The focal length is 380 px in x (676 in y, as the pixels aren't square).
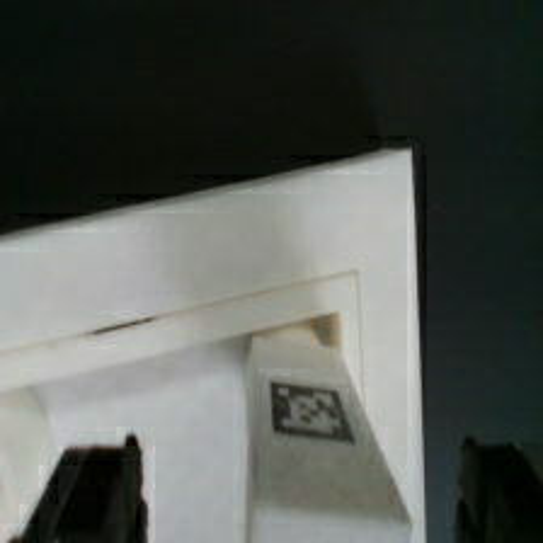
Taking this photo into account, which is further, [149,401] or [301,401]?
[149,401]

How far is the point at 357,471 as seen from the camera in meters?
0.083

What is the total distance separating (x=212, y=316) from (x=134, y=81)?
6.1 centimetres

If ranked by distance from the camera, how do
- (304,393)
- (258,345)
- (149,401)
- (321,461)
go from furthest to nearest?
(149,401)
(258,345)
(304,393)
(321,461)

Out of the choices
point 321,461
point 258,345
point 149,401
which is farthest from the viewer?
point 149,401

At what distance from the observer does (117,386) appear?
15.5 centimetres

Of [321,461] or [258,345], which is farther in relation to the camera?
[258,345]

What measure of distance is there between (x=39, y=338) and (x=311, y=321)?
0.090m

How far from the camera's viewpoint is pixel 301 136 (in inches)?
5.94

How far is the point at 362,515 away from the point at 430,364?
0.103m

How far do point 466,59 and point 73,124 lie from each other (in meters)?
0.153

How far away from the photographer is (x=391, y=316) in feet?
0.433

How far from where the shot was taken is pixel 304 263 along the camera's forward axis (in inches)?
5.04

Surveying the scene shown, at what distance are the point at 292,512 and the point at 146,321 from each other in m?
0.074

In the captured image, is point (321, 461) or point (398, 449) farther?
point (398, 449)

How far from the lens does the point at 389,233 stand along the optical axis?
0.129 meters

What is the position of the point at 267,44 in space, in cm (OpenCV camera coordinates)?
(-0.3, -4.8, 14.7)

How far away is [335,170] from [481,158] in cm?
7.1

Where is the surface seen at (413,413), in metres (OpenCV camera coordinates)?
(0.049, 0.029, 0.137)

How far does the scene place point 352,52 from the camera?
5.85 inches

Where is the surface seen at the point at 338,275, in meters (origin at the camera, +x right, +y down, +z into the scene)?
(0.021, 0.002, 0.129)

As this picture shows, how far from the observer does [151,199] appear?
15.1 cm

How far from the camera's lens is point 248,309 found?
12.9 cm
